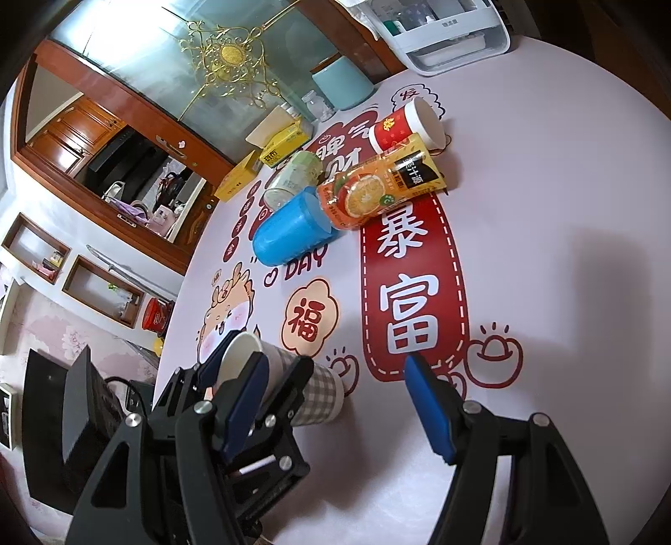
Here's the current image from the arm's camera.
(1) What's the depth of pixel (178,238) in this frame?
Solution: 136.2 centimeters.
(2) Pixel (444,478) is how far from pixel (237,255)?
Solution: 47.6 centimeters.
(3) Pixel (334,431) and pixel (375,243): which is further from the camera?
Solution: Pixel (375,243).
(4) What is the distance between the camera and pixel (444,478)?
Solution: 12.5 centimeters.
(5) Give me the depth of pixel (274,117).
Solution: 50.2 centimeters.
